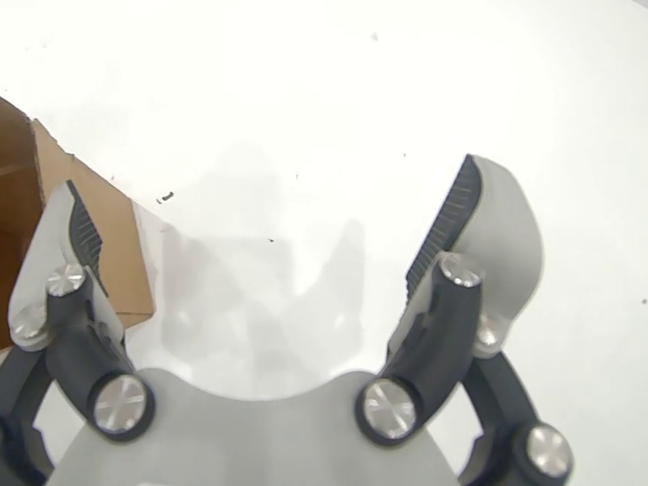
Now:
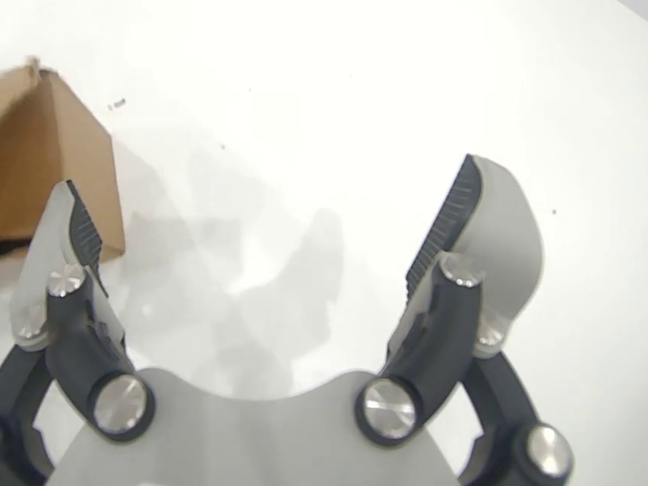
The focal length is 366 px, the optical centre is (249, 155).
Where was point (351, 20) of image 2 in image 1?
[398, 87]
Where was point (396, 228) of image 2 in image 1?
hidden
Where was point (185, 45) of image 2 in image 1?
[227, 127]
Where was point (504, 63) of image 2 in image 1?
[575, 123]
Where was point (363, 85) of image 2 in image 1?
[416, 160]
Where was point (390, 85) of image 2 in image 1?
[445, 158]
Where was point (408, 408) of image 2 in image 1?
on the gripper
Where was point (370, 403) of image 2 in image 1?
on the gripper
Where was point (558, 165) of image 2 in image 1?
[645, 240]
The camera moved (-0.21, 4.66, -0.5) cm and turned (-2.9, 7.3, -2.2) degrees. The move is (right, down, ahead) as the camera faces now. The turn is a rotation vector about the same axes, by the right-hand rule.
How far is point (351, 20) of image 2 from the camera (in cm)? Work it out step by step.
In image 1: (398, 87)
Lens distortion: small
Corrected for the turn = (398, 87) rotated by (2.9, -7.3, 2.2) degrees = (350, 76)
Parallax in y = 76 − 20 = 56 px
Pixels from centre = 76 − 155 = -79 px
Depth = (focal length × move down − pixels from centre × move ahead) ÷ parallax = (366 × 4.66 − (-79) × (-0.5)) ÷ 56 = (1705.56 − 39.5) ÷ 56 = 1666.06 ÷ 56 = 29.8 cm
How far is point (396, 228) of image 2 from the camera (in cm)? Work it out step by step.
In image 1: hidden, so can't triangulate
Depth ≈ 23.7 cm
